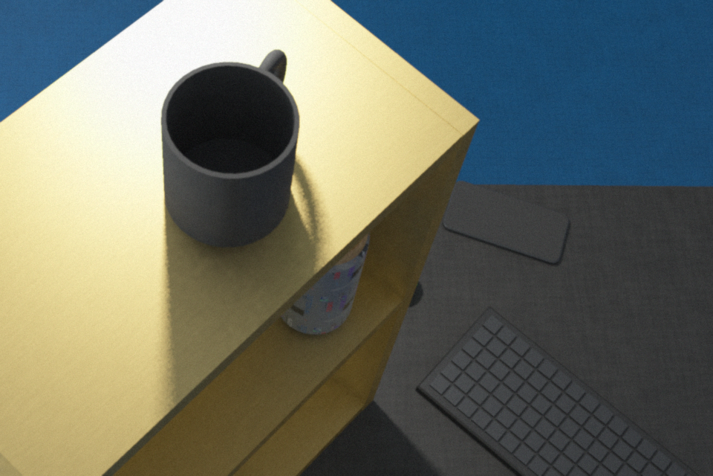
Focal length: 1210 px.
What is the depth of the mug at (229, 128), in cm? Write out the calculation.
Physical span ≈ 11.3 cm
Edges: (227, 61), (235, 246)
Span in the image = √((235 - 227)² + (246 - 61)²) = 185 px
Distance = focal length · physical span / span in the image = 1210 · 11.3 / 185 = 73.9 cm
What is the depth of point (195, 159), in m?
0.765
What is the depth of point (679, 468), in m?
1.276
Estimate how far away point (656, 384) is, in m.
1.337
